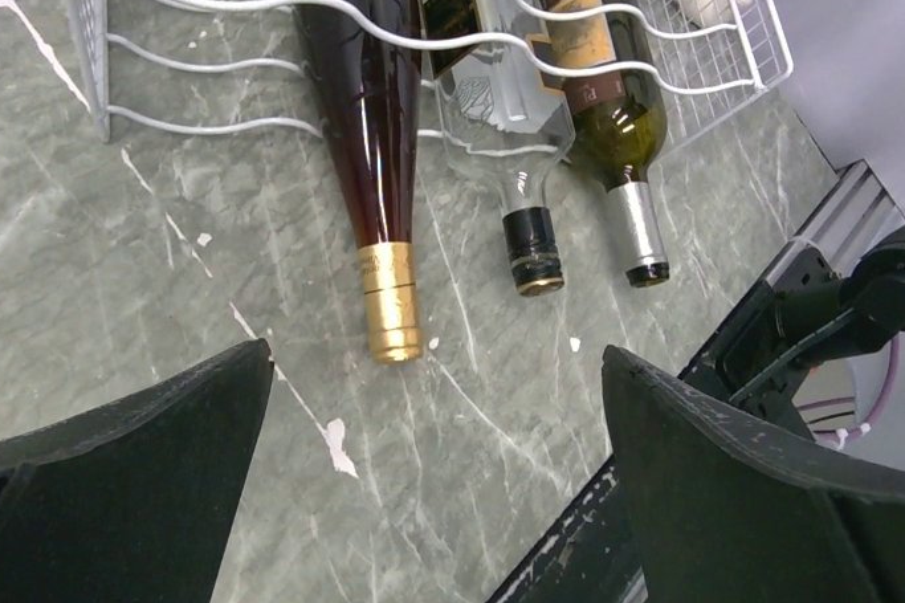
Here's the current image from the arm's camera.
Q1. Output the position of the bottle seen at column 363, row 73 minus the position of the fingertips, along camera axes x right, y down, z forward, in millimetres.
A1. -45, -134, 158

